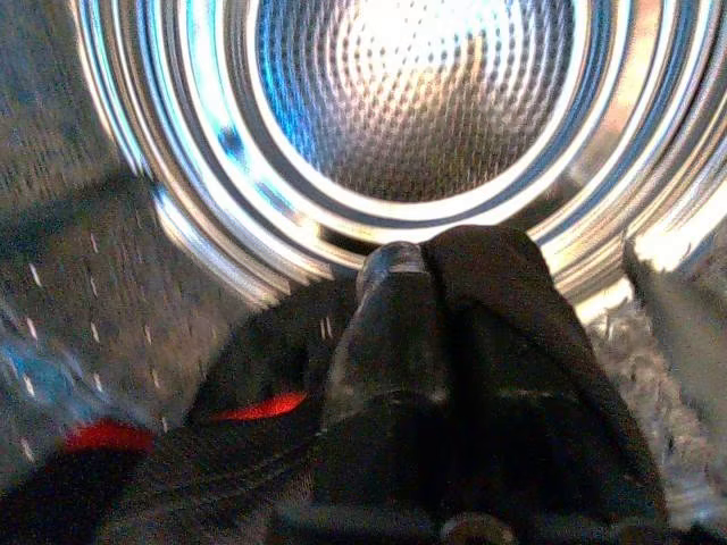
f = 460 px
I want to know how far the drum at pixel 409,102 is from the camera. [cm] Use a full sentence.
Looking through the camera, the drum at pixel 409,102 is about 47.2 cm away.
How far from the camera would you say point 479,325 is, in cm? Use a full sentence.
Measured from the camera, point 479,325 is 6.5 cm away.
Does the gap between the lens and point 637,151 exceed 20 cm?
yes
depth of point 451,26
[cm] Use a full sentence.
Along the camera's viewing axis, point 451,26 is 43.1 cm out.
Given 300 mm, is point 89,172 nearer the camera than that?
no
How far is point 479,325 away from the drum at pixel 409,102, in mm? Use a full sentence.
The drum at pixel 409,102 lies at a distance from point 479,325 of about 446 mm.
